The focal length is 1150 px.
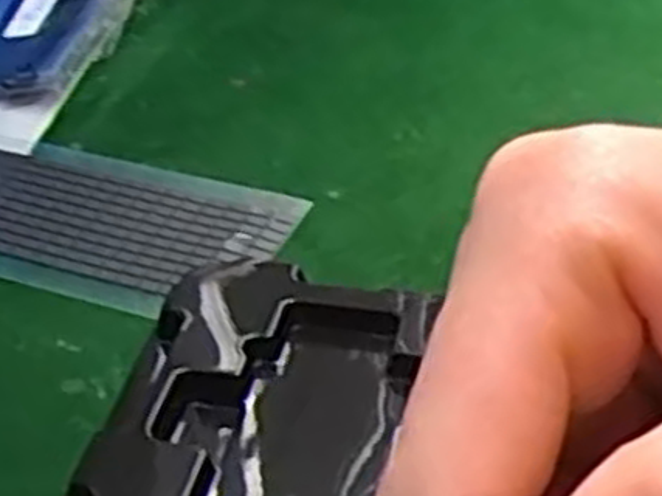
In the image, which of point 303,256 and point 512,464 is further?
point 303,256

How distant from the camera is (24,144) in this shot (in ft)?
1.398

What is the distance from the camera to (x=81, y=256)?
0.374 metres

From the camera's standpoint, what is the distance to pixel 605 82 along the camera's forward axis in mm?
438

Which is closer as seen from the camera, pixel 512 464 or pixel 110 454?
pixel 512 464

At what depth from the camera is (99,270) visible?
0.368 m

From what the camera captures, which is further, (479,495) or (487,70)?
(487,70)

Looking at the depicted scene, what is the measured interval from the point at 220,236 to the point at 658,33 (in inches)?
8.36

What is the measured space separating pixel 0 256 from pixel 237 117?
10.7cm

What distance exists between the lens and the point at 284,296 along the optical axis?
31.3cm

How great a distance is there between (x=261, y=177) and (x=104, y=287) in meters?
0.071

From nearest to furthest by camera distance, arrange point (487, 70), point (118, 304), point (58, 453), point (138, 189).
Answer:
point (58, 453), point (118, 304), point (138, 189), point (487, 70)

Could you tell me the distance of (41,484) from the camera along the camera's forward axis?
0.300 metres

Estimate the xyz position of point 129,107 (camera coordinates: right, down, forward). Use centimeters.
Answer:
(-7.7, -5.4, 44.1)

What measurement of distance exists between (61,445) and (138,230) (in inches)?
3.63

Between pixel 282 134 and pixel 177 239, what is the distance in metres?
0.066

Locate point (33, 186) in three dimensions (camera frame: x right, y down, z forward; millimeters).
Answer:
(-105, -22, 404)

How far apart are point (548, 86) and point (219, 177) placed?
0.134 meters

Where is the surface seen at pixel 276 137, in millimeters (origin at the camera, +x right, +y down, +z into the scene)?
(-20, -40, 419)

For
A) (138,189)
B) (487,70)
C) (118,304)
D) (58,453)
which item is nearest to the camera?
(58,453)

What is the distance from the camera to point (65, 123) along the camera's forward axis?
435mm

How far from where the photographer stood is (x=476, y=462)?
13.1cm

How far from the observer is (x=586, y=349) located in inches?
5.51
